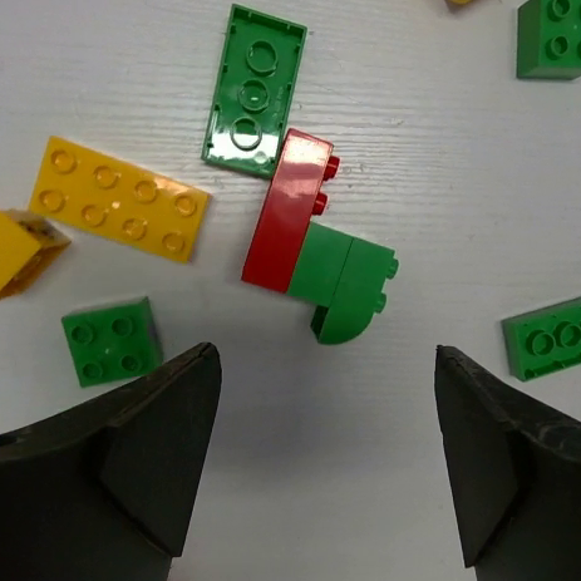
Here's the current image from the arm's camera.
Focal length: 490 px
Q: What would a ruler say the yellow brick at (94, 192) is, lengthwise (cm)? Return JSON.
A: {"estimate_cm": 6.4}
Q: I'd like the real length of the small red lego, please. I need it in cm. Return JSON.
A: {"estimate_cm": 6.3}
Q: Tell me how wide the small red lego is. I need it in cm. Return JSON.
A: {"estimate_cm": 1.9}
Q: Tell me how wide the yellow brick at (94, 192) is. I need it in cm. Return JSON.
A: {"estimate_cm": 3.1}
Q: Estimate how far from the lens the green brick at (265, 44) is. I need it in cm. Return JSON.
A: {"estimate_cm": 20.4}
